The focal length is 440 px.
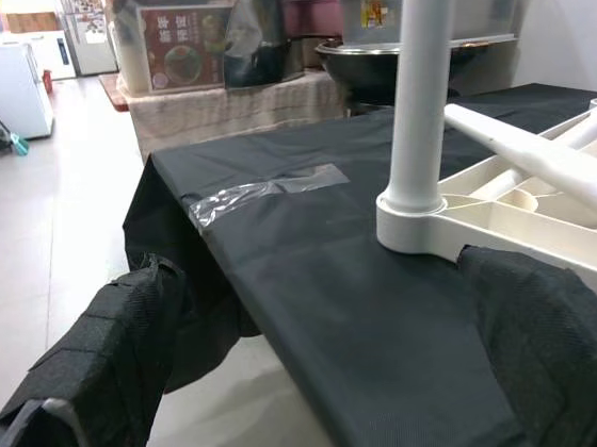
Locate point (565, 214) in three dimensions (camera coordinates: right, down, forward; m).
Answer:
(0.221, -0.008, 0.359)

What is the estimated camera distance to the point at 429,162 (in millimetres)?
331

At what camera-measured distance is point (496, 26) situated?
0.915 m

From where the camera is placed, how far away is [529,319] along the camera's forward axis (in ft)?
0.250

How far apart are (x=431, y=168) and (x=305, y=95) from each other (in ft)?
2.874

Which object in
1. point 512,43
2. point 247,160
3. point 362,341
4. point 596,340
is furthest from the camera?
point 512,43

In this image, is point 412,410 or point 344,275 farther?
point 344,275

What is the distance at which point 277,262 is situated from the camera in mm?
356

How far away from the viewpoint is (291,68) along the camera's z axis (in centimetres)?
119.3

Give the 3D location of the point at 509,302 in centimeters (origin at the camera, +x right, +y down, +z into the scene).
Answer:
(4.0, 1.5, 8.3)

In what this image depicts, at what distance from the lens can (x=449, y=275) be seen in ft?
1.077

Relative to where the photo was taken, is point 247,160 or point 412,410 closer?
point 412,410

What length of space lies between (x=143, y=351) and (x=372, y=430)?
0.567 feet

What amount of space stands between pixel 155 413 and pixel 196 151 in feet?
1.850

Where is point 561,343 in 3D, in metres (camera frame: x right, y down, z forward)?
(0.041, 0.019, 0.068)

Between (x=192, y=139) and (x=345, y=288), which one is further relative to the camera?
(x=192, y=139)

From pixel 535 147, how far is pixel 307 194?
0.713 feet

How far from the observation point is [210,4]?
1.013 meters

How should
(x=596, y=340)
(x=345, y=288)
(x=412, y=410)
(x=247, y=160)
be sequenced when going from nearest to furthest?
1. (x=596, y=340)
2. (x=412, y=410)
3. (x=345, y=288)
4. (x=247, y=160)

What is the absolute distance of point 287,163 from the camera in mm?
552

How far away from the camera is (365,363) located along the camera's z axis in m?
0.256

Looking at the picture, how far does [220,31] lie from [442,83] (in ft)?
2.829

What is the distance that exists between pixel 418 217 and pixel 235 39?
87.5cm
